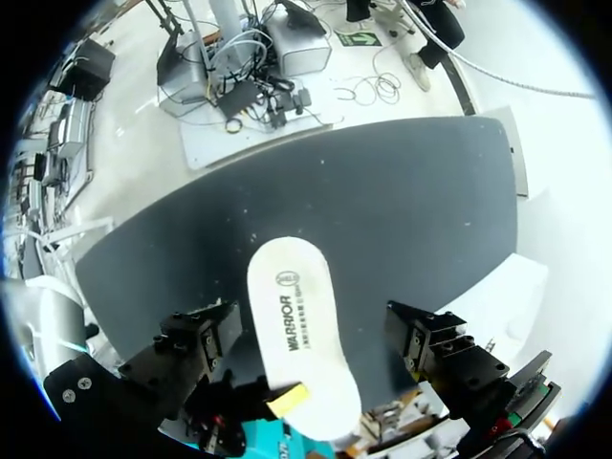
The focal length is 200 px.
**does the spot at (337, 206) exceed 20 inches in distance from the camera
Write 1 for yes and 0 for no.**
0

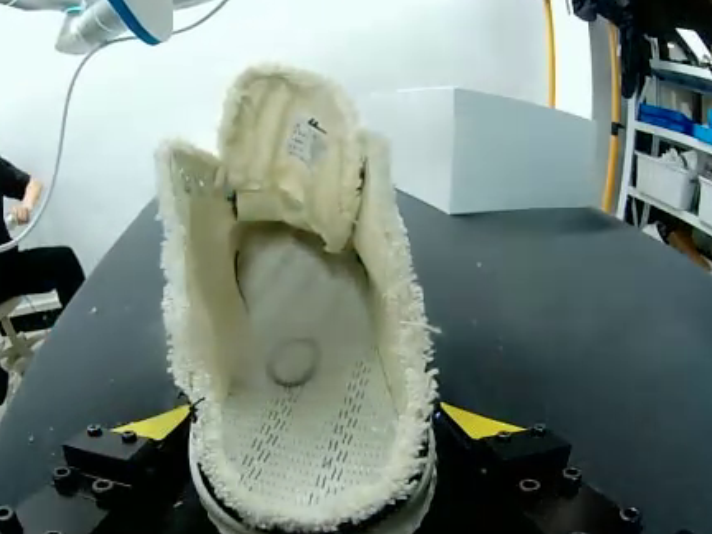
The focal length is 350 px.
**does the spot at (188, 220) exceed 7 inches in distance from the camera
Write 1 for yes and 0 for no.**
0

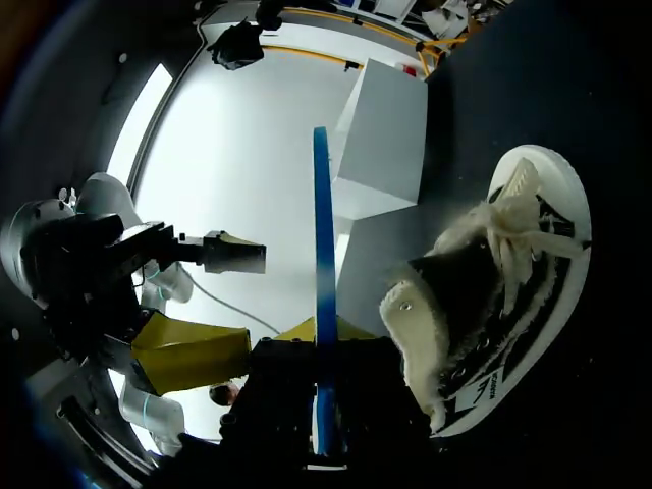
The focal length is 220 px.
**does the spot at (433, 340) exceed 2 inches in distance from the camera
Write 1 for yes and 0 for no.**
1

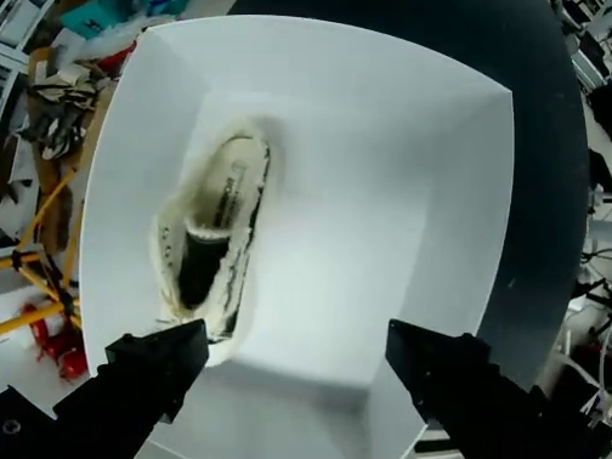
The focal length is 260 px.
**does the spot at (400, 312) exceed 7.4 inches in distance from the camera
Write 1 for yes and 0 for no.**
1

